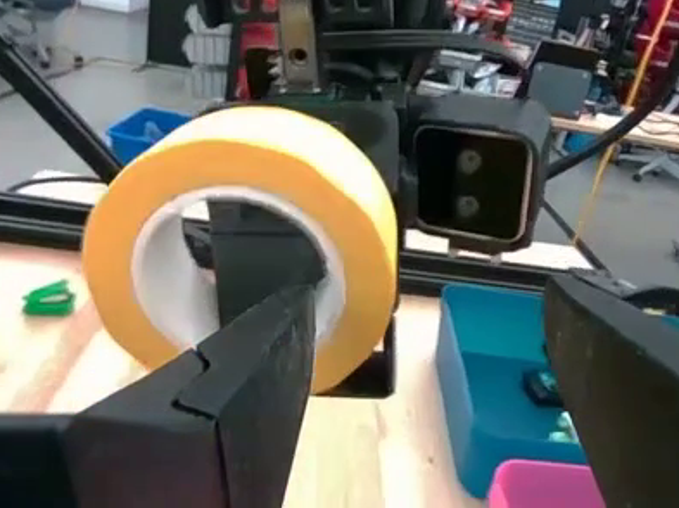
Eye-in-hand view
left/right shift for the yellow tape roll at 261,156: left by 3.0 centimeters
